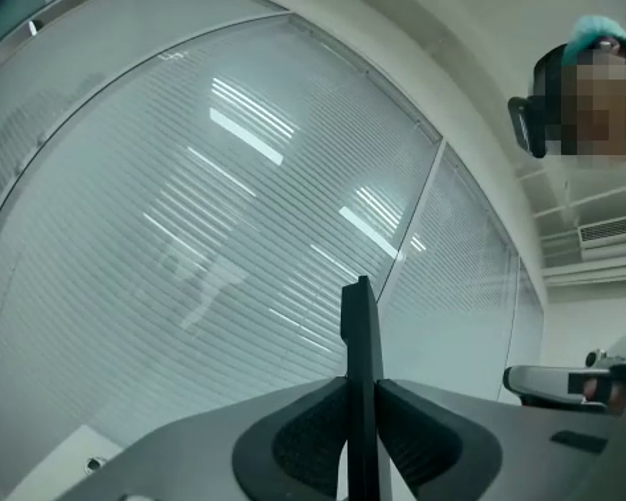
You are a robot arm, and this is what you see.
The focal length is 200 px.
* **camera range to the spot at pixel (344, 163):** 64 cm
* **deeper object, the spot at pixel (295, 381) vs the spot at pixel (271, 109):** the spot at pixel (271, 109)
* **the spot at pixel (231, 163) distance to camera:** 51 cm
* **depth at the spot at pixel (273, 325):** 45 cm
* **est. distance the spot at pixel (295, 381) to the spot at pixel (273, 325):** 15 cm
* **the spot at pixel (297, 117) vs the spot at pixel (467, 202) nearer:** the spot at pixel (297, 117)
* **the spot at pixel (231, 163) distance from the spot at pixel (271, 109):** 24 cm
